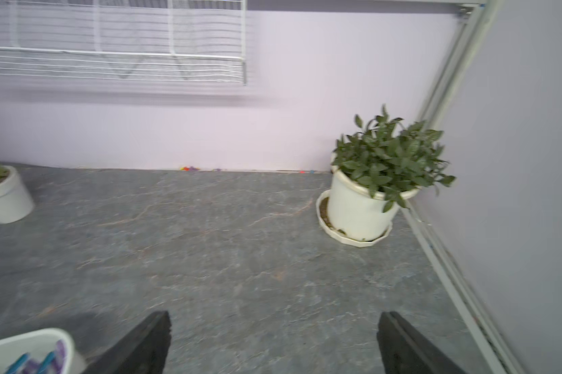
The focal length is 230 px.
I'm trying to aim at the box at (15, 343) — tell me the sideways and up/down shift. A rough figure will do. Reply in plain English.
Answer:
33 cm to the left and 20 cm down to line up with the box at (15, 343).
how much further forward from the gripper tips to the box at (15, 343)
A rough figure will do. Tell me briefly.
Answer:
12 cm or so.
